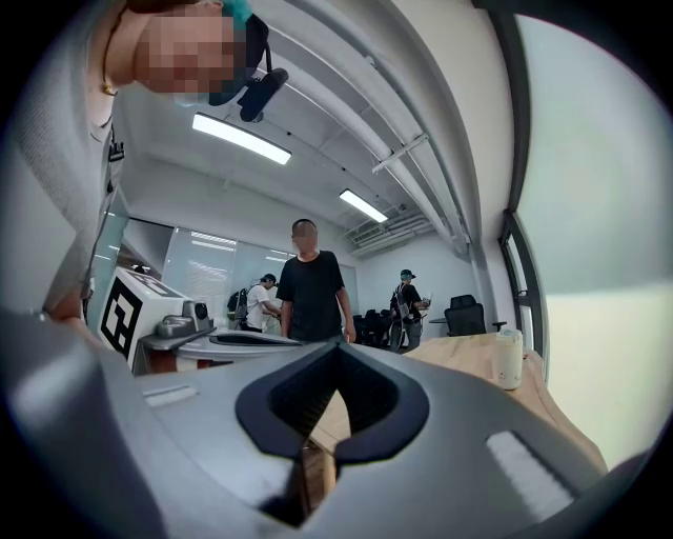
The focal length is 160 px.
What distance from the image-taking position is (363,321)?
3.634 metres

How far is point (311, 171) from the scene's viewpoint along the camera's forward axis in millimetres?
2611

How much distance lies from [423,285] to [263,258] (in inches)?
140.58

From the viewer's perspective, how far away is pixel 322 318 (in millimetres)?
1125

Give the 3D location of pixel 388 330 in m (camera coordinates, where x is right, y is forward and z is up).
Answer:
(1.031, 3.153, -1.374)

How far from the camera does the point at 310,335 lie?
1.090 metres

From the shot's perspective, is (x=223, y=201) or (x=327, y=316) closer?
(x=327, y=316)

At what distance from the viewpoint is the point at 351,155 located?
2.229 meters

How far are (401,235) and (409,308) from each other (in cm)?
204.4

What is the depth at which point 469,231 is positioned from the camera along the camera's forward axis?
2.035 meters

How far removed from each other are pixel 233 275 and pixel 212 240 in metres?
0.739

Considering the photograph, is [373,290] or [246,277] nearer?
[246,277]

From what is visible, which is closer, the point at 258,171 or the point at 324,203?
the point at 258,171

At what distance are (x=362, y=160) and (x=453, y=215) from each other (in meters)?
1.667

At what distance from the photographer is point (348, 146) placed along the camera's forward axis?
6.819 ft

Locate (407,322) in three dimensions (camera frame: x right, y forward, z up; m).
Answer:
(1.034, 2.247, -0.879)

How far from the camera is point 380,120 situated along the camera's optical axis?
4.923 ft

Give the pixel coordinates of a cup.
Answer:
(510,359)
